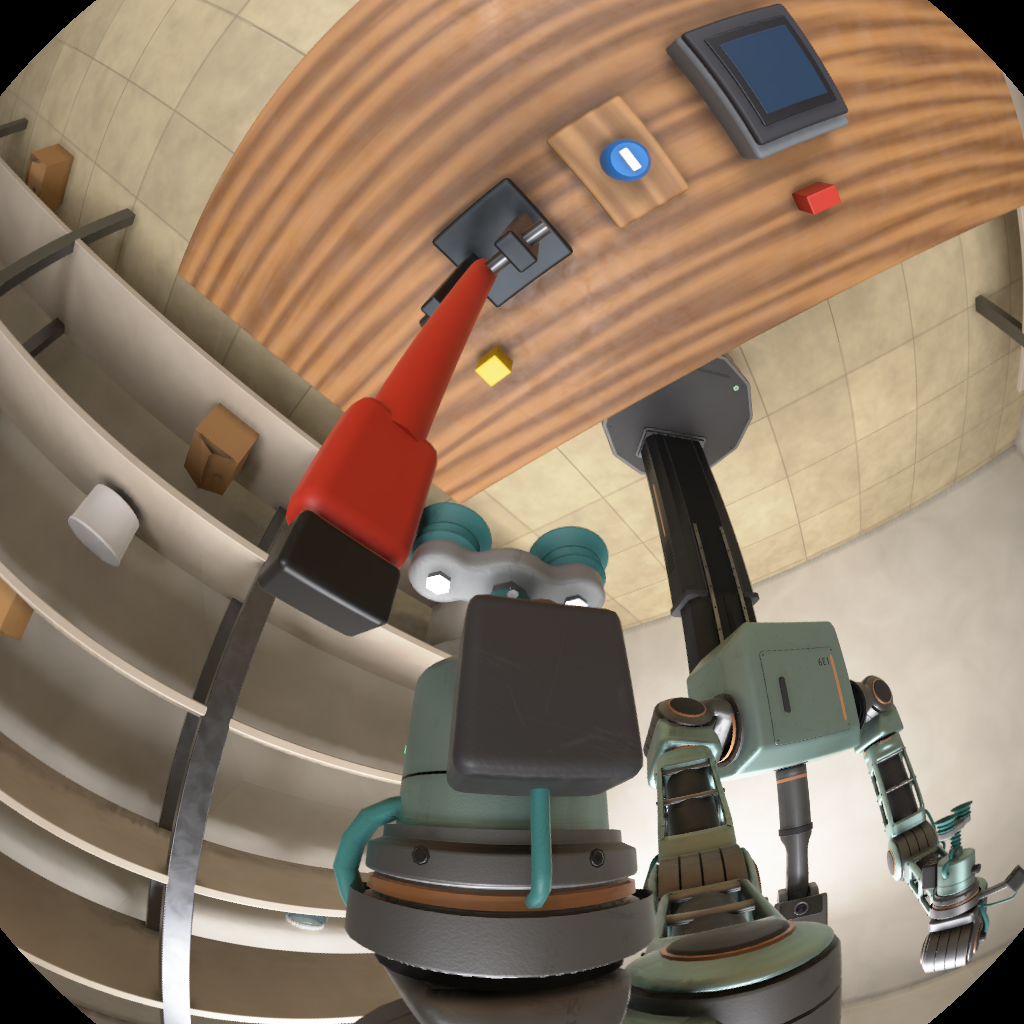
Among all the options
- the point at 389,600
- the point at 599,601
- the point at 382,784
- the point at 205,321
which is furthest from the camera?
the point at 382,784

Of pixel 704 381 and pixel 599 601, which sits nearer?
pixel 599 601

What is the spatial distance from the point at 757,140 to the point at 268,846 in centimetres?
237.3

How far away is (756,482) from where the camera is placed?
1.767m

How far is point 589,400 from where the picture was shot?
2.158 ft

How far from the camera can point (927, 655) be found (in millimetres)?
1274

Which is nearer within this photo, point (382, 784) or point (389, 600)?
point (389, 600)

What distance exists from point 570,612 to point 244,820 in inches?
74.69

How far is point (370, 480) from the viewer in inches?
4.67

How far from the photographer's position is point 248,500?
1.679m

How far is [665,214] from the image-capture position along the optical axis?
0.411 meters

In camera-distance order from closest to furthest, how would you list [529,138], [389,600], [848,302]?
[389,600] → [529,138] → [848,302]

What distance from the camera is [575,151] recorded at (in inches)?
13.69

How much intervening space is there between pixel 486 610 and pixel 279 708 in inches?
73.70

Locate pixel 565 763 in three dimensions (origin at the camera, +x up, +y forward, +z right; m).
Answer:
(-0.039, 0.052, 0.008)

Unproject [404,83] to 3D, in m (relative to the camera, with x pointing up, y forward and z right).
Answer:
(0.559, 0.286, -0.140)

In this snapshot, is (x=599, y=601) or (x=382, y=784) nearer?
(x=599, y=601)

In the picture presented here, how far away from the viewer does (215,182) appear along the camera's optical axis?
2.716 ft

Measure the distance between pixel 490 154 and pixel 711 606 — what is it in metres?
0.991

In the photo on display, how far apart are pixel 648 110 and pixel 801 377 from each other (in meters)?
1.460

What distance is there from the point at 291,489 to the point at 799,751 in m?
1.860

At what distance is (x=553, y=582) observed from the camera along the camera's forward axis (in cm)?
13.3

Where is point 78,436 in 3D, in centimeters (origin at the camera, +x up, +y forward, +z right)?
(23.4, 68.4, -134.4)
